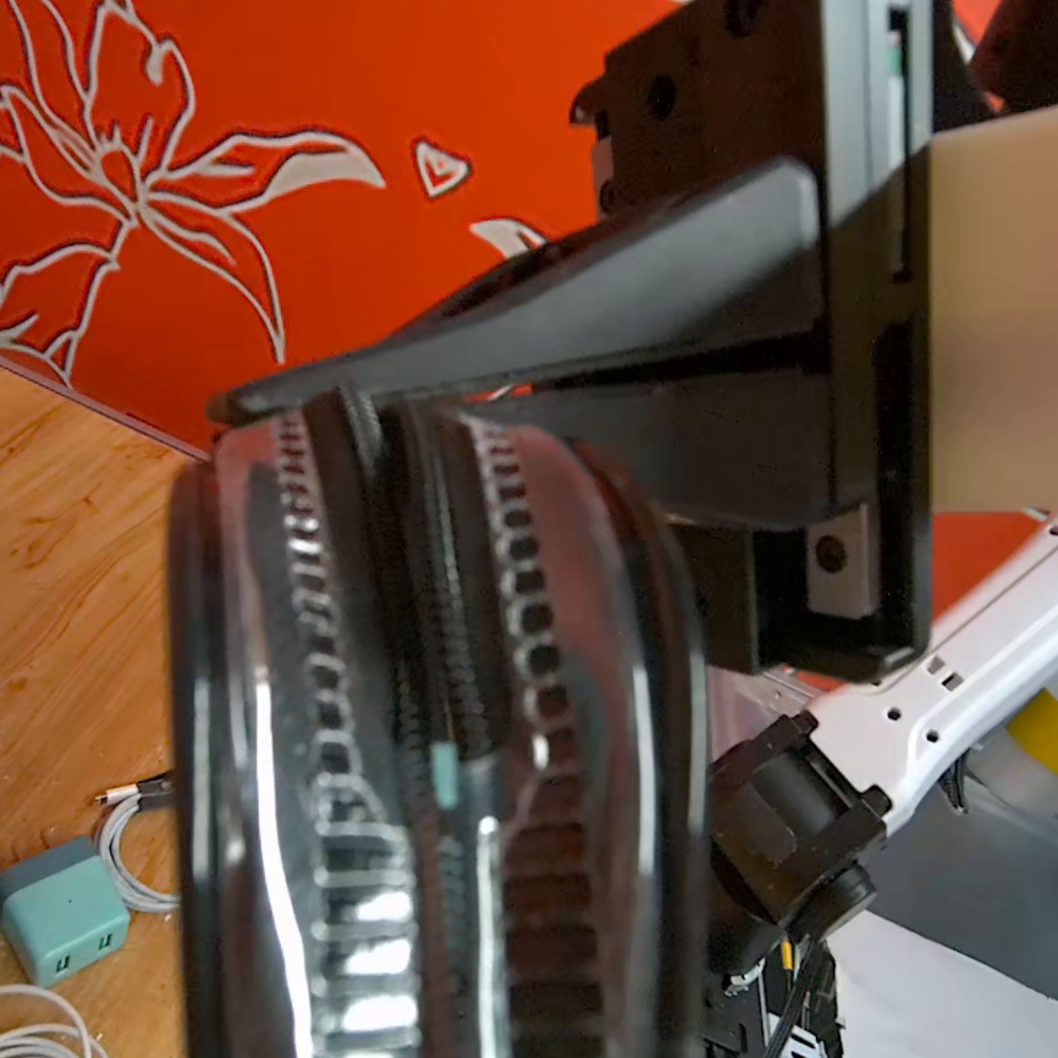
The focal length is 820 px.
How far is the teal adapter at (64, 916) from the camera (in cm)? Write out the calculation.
True span ≈ 4.9 cm
Opposite edges: (33, 857), (88, 963)
Span in pixels = √((88 − 33)² + (963 − 857)²) = 119 px
Distance from the camera = focal length × true span ÷ span in pixels = 820 × 4.9 ÷ 119 = 33.8 cm
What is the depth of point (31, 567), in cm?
51.9
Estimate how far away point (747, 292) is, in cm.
11.9
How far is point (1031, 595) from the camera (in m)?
0.409
